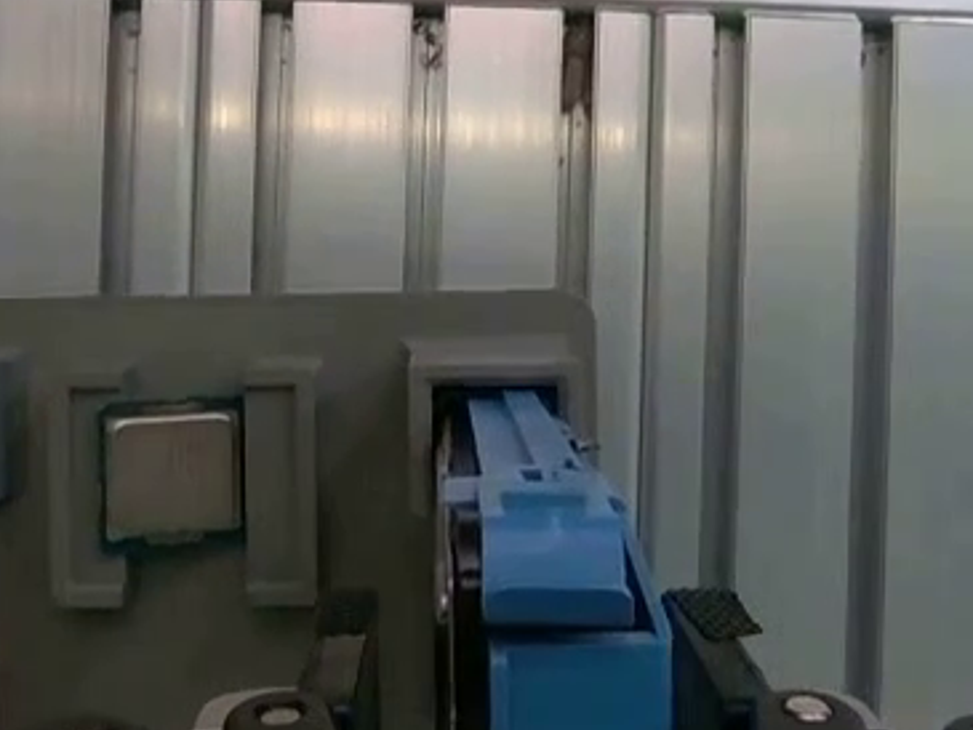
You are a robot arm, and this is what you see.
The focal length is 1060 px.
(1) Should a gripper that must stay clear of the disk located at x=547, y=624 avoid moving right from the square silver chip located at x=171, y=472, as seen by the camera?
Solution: Yes
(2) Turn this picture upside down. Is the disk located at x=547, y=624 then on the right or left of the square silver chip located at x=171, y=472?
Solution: Left
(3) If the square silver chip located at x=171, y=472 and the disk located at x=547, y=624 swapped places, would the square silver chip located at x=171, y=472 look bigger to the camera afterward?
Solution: Yes
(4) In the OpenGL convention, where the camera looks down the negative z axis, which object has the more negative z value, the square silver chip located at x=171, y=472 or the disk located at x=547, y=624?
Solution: The square silver chip
